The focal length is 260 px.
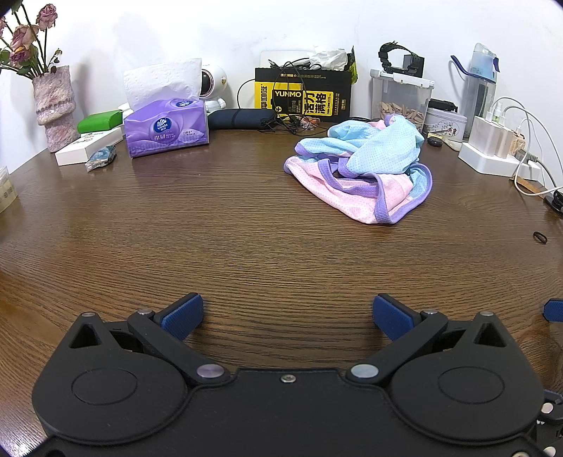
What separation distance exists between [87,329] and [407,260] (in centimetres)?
20.1

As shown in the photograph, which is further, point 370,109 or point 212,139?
point 370,109

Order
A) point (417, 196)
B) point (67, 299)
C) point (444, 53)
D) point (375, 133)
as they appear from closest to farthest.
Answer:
point (67, 299), point (417, 196), point (375, 133), point (444, 53)

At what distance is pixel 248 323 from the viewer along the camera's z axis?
145 millimetres

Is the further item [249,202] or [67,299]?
[249,202]

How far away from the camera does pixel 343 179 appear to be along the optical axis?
0.268 meters

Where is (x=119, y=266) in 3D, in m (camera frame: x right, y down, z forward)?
(-0.133, 0.028, 0.176)

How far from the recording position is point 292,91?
1.496 ft

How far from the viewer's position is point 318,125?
47.1 cm

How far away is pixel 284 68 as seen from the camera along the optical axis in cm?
42.9

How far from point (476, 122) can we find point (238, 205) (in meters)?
0.411

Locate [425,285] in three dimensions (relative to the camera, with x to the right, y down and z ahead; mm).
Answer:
(98, 38, 166)

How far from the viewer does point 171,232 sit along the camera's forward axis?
21.1 cm

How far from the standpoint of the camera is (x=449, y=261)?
184 mm

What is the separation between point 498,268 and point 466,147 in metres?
0.285

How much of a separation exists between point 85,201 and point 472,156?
0.576 metres

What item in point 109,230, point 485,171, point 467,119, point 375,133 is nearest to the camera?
point 109,230

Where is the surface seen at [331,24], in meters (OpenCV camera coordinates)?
(0.094, -0.443, 0.425)

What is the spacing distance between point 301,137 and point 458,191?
255mm

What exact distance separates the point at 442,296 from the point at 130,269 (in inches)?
9.03

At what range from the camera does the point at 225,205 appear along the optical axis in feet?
0.801

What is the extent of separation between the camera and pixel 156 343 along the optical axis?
0.067m

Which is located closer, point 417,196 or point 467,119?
point 417,196
